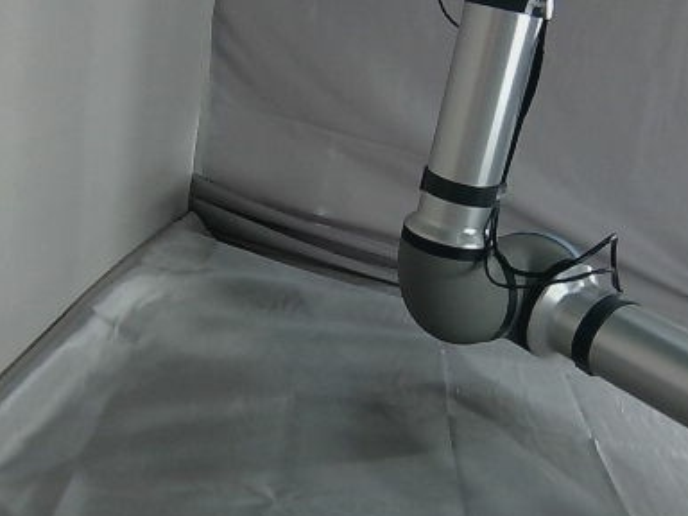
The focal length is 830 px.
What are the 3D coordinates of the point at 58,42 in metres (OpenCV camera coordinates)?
(-0.258, -0.195, 0.747)

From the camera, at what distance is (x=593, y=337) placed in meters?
0.839

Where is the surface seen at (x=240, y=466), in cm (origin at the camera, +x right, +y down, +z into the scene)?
(-10.0, 20.2, 79.8)

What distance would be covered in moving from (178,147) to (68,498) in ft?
2.130

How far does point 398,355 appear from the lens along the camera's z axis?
1.100 metres

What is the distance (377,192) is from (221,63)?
12.54 inches

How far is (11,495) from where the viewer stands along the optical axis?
673mm

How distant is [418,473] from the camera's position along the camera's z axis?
2.803ft

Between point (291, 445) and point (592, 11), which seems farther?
point (592, 11)

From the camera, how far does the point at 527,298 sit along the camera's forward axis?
860 millimetres

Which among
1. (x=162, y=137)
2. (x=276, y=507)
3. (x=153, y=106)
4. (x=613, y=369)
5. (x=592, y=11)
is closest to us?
(x=276, y=507)

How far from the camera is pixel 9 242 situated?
727mm

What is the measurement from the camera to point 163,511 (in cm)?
71.6

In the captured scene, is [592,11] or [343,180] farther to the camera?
[343,180]

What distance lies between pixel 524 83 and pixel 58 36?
1.409 feet

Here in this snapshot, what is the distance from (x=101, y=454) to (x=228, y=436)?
0.438ft

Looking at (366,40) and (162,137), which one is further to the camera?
(366,40)

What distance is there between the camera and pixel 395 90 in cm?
126.6

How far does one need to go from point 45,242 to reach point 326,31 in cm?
61.9

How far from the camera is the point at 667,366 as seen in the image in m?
0.791

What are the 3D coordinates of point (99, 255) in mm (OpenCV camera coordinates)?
(-285, -3, 965)

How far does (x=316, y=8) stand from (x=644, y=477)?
79.8 cm

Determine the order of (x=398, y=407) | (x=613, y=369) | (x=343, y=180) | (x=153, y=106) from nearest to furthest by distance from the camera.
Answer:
(x=613, y=369)
(x=398, y=407)
(x=153, y=106)
(x=343, y=180)
